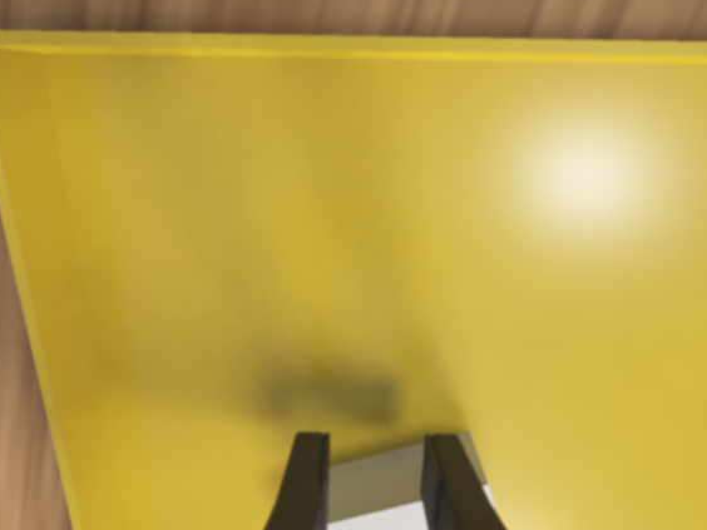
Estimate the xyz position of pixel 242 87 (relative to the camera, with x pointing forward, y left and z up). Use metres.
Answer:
(0.117, 0.026, 0.042)

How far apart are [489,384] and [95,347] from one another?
113mm

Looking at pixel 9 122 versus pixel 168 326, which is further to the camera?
pixel 168 326

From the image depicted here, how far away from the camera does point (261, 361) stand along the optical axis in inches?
5.55

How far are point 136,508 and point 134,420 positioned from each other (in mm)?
34

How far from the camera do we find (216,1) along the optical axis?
11.4 centimetres

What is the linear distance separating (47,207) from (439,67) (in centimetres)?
9.8

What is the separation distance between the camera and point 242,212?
4.99 inches

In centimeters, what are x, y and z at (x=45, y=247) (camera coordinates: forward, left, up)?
(11.7, 7.3, 0.4)

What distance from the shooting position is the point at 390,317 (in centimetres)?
13.6

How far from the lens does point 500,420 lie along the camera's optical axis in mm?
148

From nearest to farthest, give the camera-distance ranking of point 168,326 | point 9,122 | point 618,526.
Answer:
point 9,122
point 168,326
point 618,526

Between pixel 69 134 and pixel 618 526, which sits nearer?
pixel 69 134

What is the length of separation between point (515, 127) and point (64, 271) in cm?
11.8

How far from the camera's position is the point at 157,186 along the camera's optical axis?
0.124 meters

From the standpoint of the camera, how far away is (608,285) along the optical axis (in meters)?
0.133

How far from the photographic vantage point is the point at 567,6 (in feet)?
0.374
